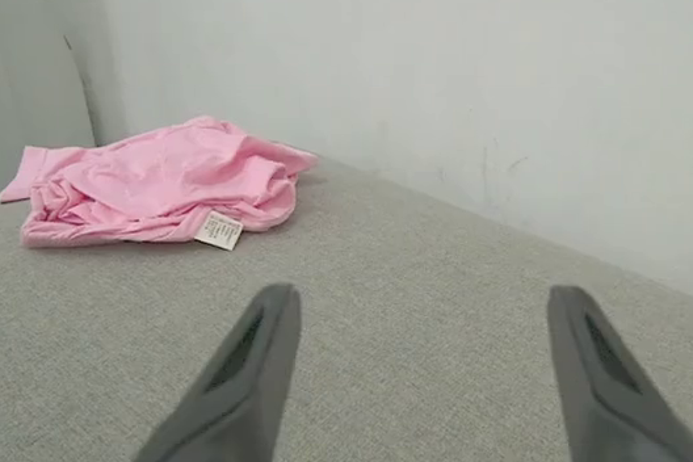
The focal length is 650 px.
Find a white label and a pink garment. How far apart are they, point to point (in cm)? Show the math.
White label: pixel (218, 231), depth ≈ 43.8 cm
Pink garment: pixel (137, 188), depth ≈ 46.5 cm
Gap in the image plane ≈ 7.4 cm
Depth gap = 46.5 - 43.8 = 2.7 cm
Distance = sqrt(gap in the image plane^2 + depth gap^2) = sqrt(7.4^2 + 2.7^2) = 7.9 cm
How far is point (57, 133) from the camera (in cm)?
109.1
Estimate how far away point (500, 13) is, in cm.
61.8
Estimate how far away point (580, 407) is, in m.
0.086
